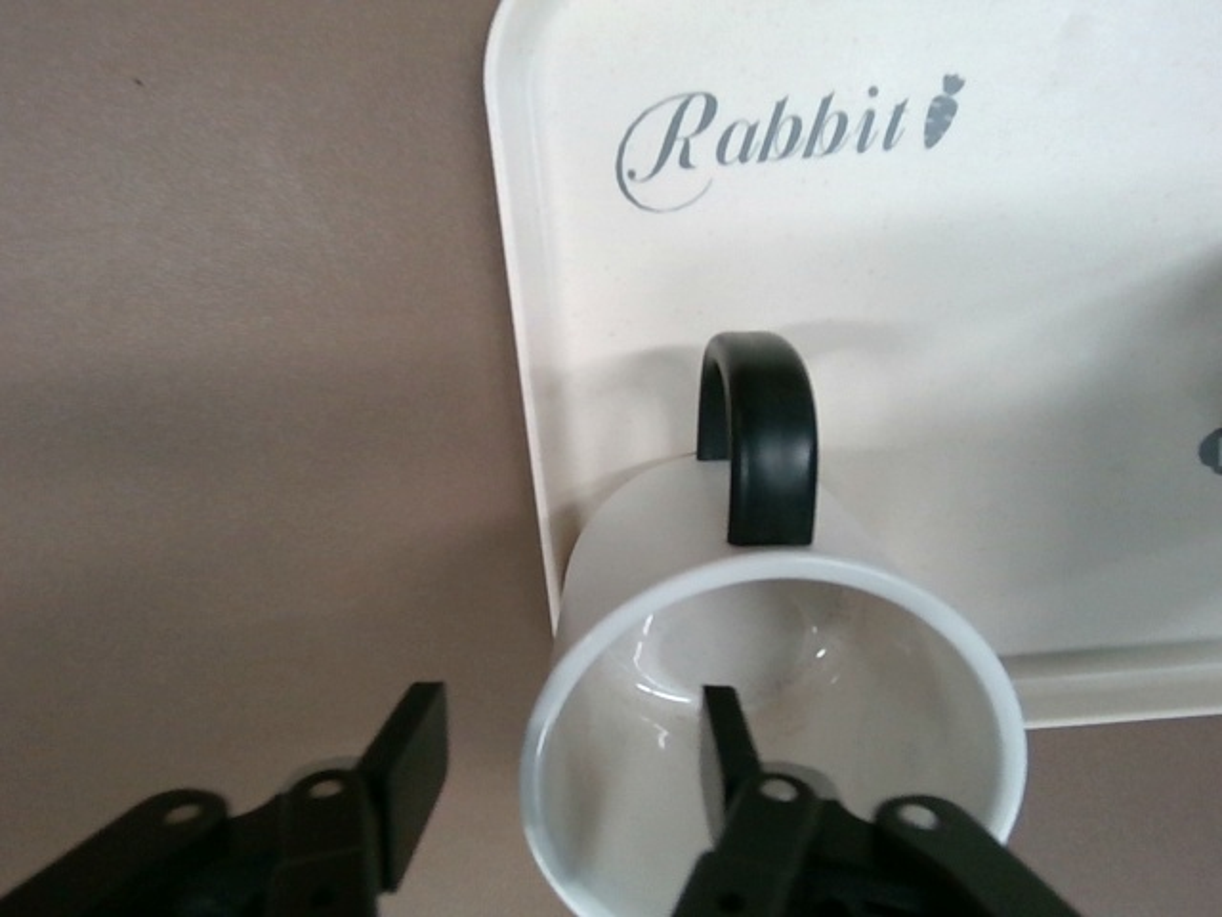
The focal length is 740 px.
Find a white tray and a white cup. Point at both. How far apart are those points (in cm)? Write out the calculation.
White tray: pixel (995, 295), depth ≈ 19.7 cm
White cup: pixel (867, 686), depth ≈ 19.7 cm
Difference in the image plane ≈ 11.0 cm
Depth difference = 19.7 − 19.7 = 0.0 cm
Straight-line distance = √(difference in the image plane² + depth difference²) = √(11.0² + 0.0²) = 11.0 cm
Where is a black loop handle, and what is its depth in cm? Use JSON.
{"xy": [757, 400], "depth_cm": 13.4}
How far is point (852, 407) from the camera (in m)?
0.205
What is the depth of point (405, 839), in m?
0.131
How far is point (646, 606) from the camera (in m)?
0.129
